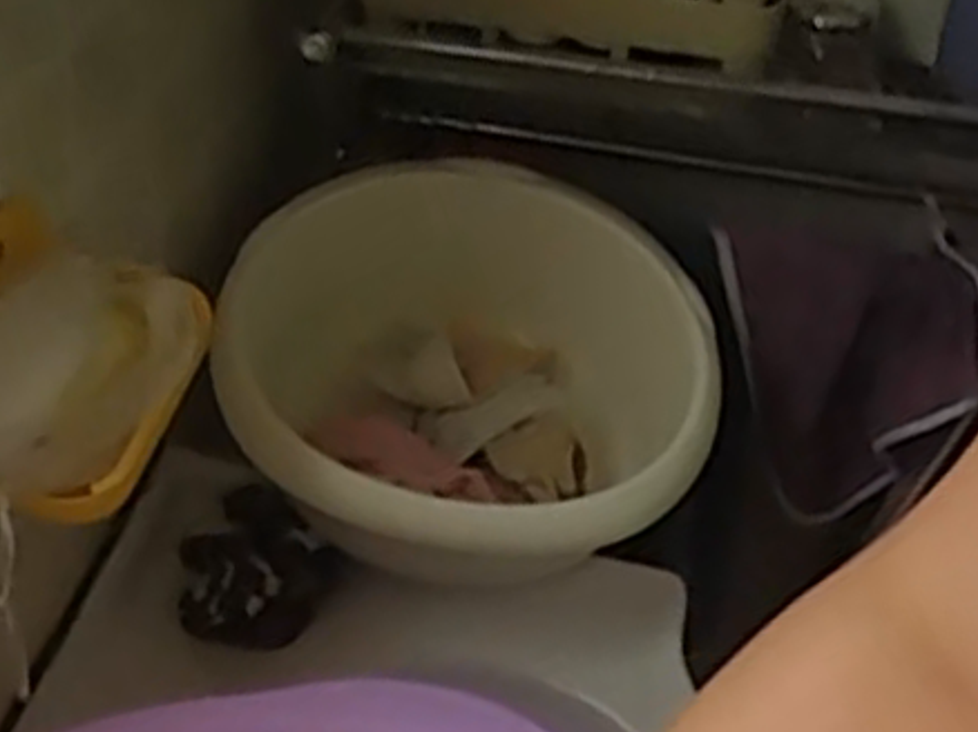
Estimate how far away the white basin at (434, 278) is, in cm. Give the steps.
Opposite edges: (211, 374), (721, 374)
True size ≈ 30.0 cm
Apparent size = 721 - 211 = 510 px
Focal length ≈ 1380 px
Distance = focal length * true size / apparent size = 1380 * 30.0 / 510 = 81.2 cm
